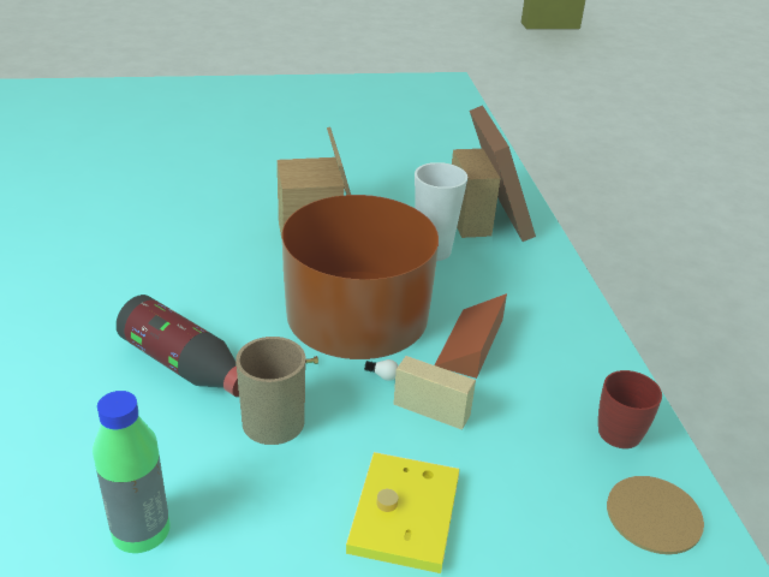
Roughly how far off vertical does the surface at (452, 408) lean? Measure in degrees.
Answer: 0°
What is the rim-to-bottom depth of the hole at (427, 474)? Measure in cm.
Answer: 0.6 centimeters
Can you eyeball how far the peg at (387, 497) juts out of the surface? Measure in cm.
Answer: 0.9 centimeters
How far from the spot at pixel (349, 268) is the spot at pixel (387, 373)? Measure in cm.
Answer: 21.2 centimeters
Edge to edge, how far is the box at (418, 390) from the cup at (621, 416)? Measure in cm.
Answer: 12.6 centimeters
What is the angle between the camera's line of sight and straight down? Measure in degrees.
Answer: 54°
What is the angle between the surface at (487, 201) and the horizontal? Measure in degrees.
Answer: 90°
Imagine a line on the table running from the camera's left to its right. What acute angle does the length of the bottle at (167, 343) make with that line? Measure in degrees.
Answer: 38°
